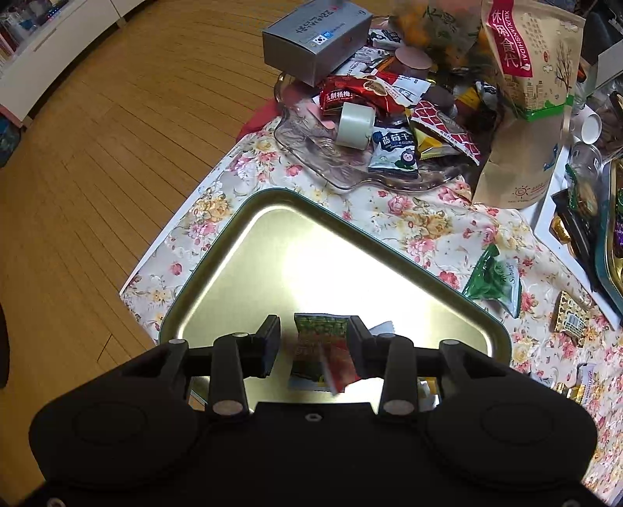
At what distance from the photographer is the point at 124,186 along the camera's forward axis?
25.65 inches

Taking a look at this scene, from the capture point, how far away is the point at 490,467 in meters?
0.035

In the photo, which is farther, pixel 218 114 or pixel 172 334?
pixel 218 114

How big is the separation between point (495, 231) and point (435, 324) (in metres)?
0.111

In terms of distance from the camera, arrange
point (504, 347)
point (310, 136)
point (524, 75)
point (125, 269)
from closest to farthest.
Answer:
1. point (524, 75)
2. point (504, 347)
3. point (310, 136)
4. point (125, 269)

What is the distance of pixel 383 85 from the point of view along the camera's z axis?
264 mm

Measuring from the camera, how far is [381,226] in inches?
10.78

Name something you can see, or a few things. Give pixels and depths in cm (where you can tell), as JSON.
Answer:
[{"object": "green pea packet", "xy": [319, 332]}, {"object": "brown paper bag", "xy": [522, 117], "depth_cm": 18.2}, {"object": "gold metal tray", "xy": [292, 254], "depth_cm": 27.2}, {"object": "grey box", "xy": [315, 39], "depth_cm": 23.9}, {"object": "red packet", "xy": [338, 367]}, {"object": "glass dish", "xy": [323, 164]}]

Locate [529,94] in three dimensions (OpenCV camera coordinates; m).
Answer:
(0.177, -0.132, 0.163)

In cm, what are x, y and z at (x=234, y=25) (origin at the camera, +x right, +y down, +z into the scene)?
(-30.0, -85.5, 80.6)

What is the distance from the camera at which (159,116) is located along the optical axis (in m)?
0.705

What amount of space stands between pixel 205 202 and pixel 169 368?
0.781ft

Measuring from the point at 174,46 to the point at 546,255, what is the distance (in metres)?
1.242

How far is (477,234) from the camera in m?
0.258

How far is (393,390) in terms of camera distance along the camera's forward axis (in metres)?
0.067

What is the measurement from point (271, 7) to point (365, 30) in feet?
3.002

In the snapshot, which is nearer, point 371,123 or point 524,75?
point 524,75

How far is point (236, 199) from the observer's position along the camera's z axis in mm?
278
